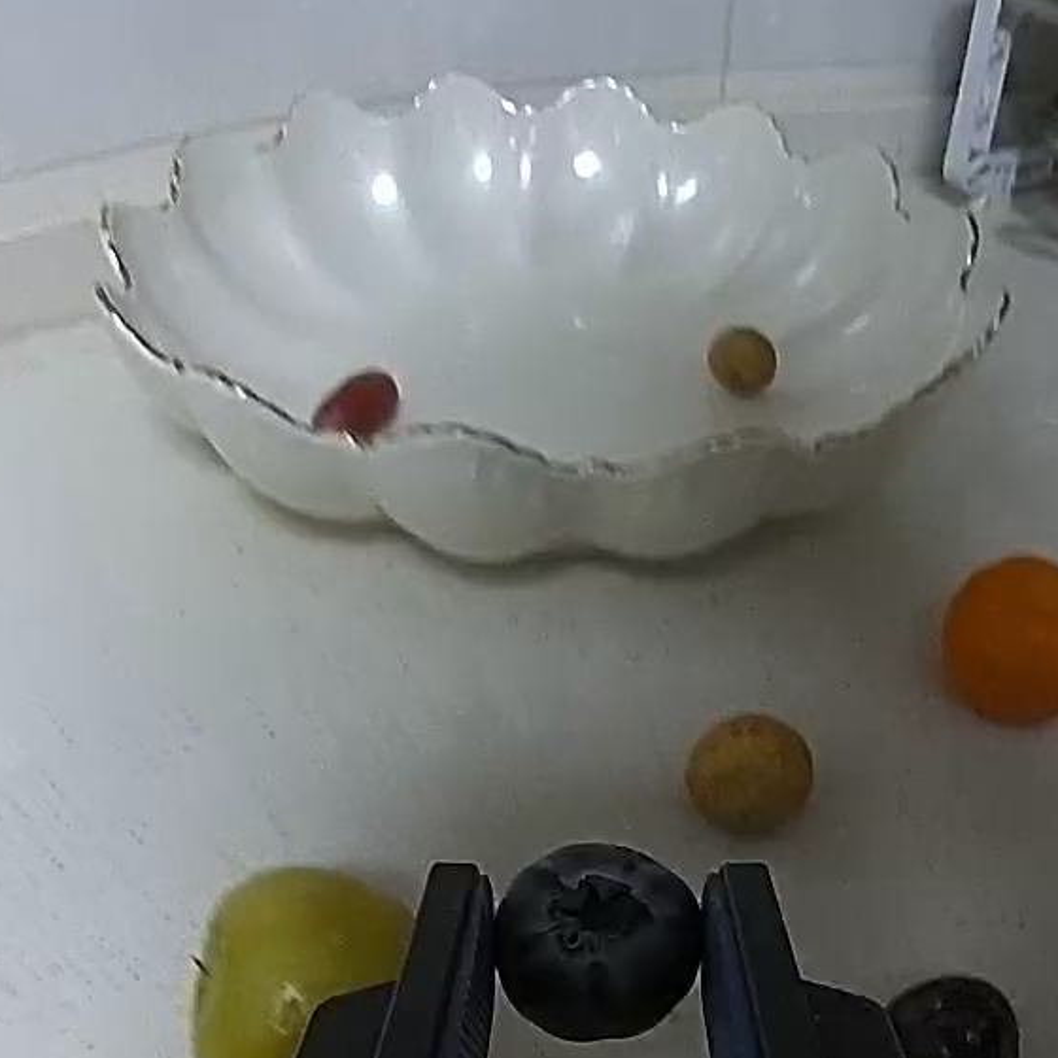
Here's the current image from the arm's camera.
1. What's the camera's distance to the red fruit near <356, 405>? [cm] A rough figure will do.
approx. 35 cm
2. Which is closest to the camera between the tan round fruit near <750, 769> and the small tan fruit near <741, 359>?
the tan round fruit
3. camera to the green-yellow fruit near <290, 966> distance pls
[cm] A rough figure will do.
approx. 18 cm
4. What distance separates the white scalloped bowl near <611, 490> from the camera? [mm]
approx. 265 mm
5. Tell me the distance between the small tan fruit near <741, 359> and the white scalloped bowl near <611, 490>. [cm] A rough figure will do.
approx. 13 cm
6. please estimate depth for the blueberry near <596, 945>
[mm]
approx. 106 mm
